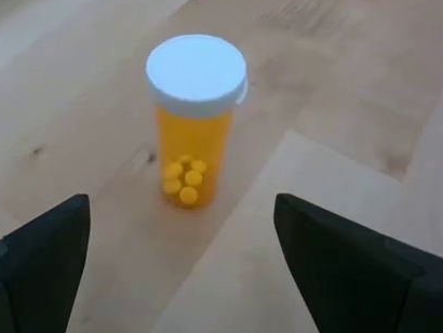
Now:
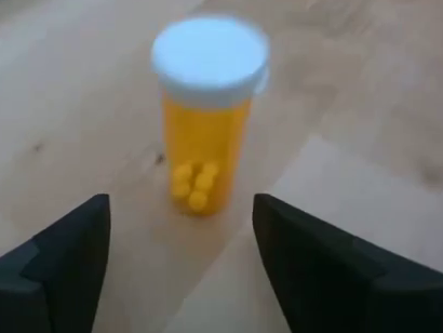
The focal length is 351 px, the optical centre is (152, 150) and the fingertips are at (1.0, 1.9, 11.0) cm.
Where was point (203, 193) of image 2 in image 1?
[193, 188]
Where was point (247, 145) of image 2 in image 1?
[231, 140]
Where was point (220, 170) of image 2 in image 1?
[208, 167]
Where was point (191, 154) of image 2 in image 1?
[181, 155]
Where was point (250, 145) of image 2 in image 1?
[233, 140]
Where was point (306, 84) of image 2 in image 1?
[283, 83]
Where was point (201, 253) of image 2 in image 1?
[193, 243]
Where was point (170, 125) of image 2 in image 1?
[163, 132]
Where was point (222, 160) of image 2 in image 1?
[209, 159]
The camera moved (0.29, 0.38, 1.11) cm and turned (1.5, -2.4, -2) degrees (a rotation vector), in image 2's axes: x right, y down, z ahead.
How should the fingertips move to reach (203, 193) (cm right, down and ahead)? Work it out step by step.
In image 1: (193, 188)
Lens distortion: small
Corrected for the turn = (193, 188) rotated by (-1.5, 2.4, 2) degrees = (207, 199)
Parallax in y = 199 − 193 = 6 px, too small to triangulate
Depth ≈ 11.1 cm
Right of the camera = (x − centre x) × depth / focal length = (203 − 152) × 11.1 / 351 = 1.6 cm
Down from the camera = (y − centre y) × depth / focal length = (193 − 150) × 11.1 / 351 = 1.4 cm
From the fingertips = (right, down, depth) − fingertips = (1.6, 1.4, 11.1) − (1.0, 1.9, 11.0) = (0.6, -0.5, 0.1) cm
Would the fingertips close on that exact spot? yes
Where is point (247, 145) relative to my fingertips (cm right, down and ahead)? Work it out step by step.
In image 1: (231, 140)
Lens distortion: small
Corrected for the turn = (231, 140) rotated by (-1.5, 2.4, 2) degrees = (247, 152)
Parallax in y = 152 − 145 = 7 px, too small to triangulate
Depth ≈ 14.0 cm
Right of the camera = (x − centre x) × depth / focal length = (247 − 152) × 14.0 / 351 = 3.8 cm
Down from the camera = (y − centre y) × depth / focal length = (145 − 150) × 14.0 / 351 = -0.2 cm
From the fingertips = (right, down, depth) − fingertips = (3.8, -0.2, 14.0) − (1.0, 1.9, 11.0) = (2.8, -2.1, 3.0) cm
Would the fingertips close on that exact spot? no
